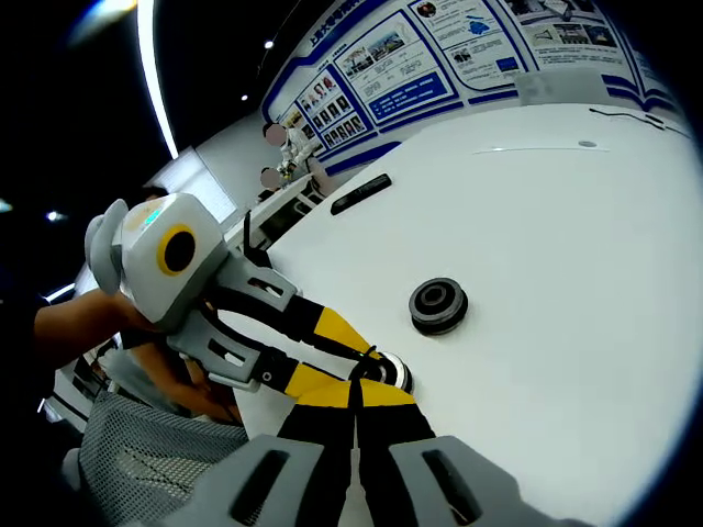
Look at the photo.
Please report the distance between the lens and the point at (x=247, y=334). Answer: Its depth is about 31.7 centimetres.
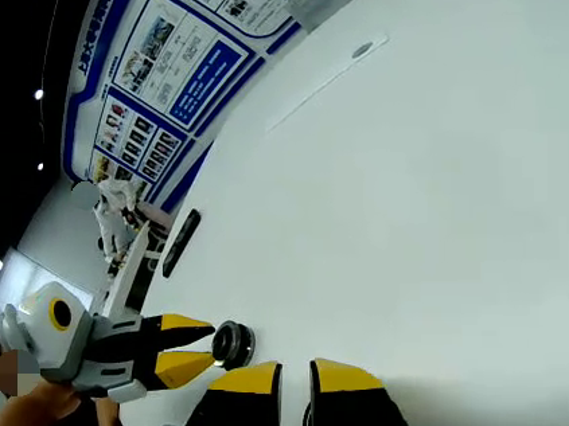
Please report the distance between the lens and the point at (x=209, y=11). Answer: Its depth is about 175.4 centimetres.
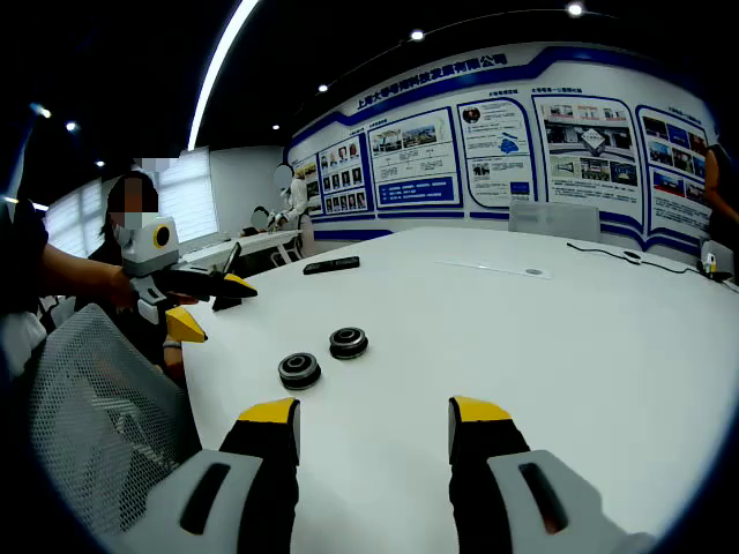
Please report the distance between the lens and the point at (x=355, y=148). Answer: Its depth is about 289.6 centimetres.
